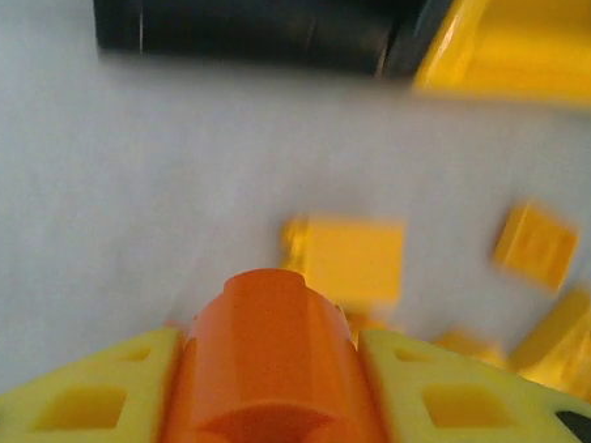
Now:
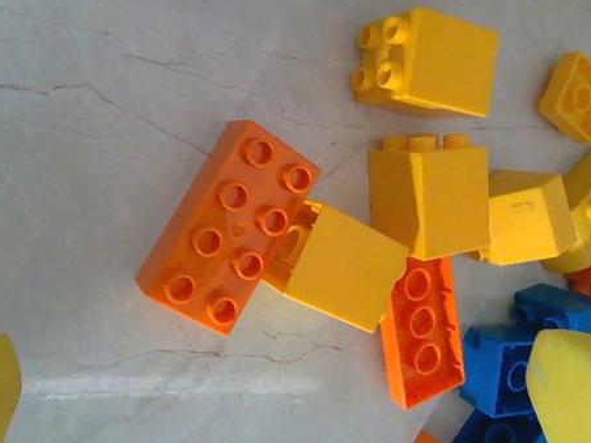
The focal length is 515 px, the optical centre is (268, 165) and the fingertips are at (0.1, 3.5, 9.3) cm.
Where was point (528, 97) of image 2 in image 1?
[483, 252]
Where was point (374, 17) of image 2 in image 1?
[294, 209]
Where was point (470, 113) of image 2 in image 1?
[379, 298]
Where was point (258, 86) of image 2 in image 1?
[187, 290]
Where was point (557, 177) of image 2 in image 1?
[495, 346]
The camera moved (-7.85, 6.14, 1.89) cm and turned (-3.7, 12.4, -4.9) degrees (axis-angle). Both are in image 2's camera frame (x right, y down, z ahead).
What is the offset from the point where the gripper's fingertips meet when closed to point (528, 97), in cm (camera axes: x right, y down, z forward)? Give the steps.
Match in image 1: (483, 252)
Lens distortion: small
Corrected for the turn = (483, 252) rotated by (3.7, -12.4, 4.9) degrees = (354, 226)
Shift in x = 354 − 528 = -174 px
Pixels from centre = 354 − 268 = 86 px
Depth = (focal length × move right − pixels from centre × move ahead) / shift = (515 × (-7.85) − 86 × 1.89) / (-174) = (-4042.75 − 162.54) / (-174) = -4205.29 / (-174) = 24.2 cm
Right of the camera = (x − centre x) × depth / focal length = (528 − 268) × 24.2 / 515 = 12.2 cm
Down from the camera = (y − centre y) × depth / focal length = (97 − 165) × 24.2 / 515 = -3.2 cm
From the fingertips = (right, down, depth) − fingertips = (12.2, -3.2, 24.2) − (0.1, 3.5, 9.3) = (12.1, -6.7, 14.9) cm
If I closed now, would that point be between the fingertips? no
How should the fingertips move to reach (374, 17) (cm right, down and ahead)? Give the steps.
Match in image 1: (294, 209)
Lens distortion: small
Corrected for the turn = (294, 209) rotated by (3.7, -12.4, 4.9) degrees = (179, 173)
Shift in x = 179 − 374 = -195 px
Pixels from centre = 179 − 268 = -89 px
Depth = (focal length × move right − pixels from centre × move ahead) / shift = (515 × (-7.85) − (-89) × 1.89) / (-195) = (-4042.75 − (-168.21)) / (-195) = -3874.54 / (-195) = 19.9 cm
Right of the camera = (x − centre x) × depth / focal length = (374 − 268) × 19.9 / 515 = 4.1 cm
Down from the camera = (y − centre y) × depth / focal length = (17 − 165) × 19.9 / 515 = -5.7 cm
From the fingertips = (right, down, depth) − fingertips = (4.1, -5.7, 19.9) − (0.1, 3.5, 9.3) = (4.0, -9.2, 10.6) cm
If I closed now, would that point be between the fingertips? no
